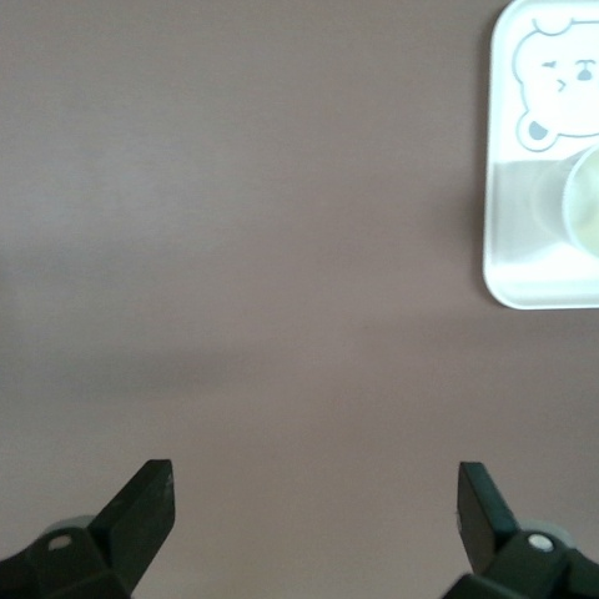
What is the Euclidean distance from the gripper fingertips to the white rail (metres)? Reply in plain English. This image doesn't seem to have a white rail in it.
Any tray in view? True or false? True.
